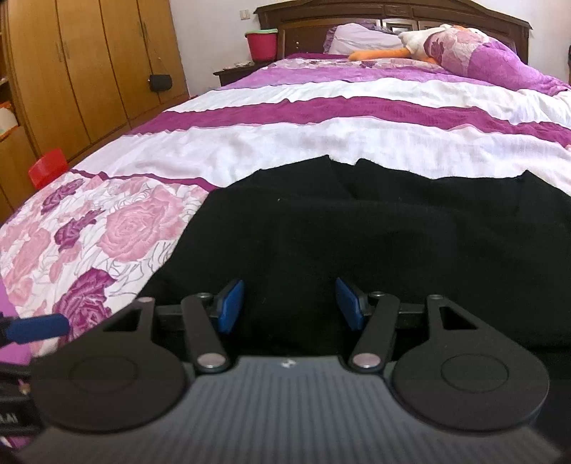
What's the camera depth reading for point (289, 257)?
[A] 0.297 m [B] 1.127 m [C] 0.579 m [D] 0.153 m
D

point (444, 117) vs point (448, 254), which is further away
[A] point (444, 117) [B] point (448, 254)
A

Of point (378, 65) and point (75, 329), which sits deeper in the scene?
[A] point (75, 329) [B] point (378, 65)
B

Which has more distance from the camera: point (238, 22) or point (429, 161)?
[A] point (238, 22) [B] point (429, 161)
A

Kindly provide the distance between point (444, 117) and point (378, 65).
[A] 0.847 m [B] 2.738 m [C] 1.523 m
A

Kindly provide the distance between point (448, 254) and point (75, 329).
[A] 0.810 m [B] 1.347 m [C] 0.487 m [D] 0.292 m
D

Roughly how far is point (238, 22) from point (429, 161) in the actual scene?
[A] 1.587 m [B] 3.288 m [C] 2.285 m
C

